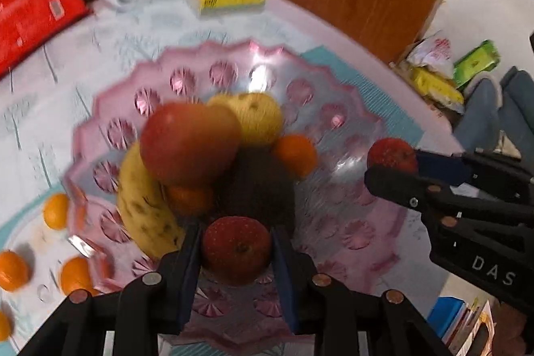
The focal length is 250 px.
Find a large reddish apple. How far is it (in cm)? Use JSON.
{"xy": [190, 143], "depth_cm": 14.3}
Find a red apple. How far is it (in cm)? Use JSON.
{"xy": [236, 249], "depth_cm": 10.1}
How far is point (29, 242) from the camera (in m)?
0.183
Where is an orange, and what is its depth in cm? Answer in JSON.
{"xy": [295, 150], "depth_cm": 20.3}
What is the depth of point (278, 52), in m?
0.240
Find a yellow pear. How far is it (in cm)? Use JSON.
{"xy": [258, 117], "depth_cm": 18.7}
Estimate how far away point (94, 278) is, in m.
0.119
